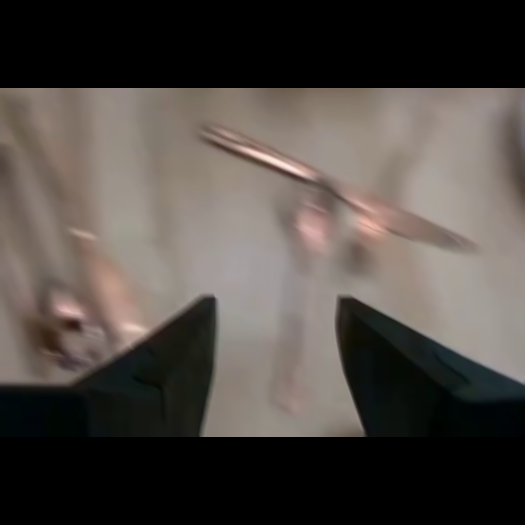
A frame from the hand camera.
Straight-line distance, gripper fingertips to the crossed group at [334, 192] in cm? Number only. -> 19.7
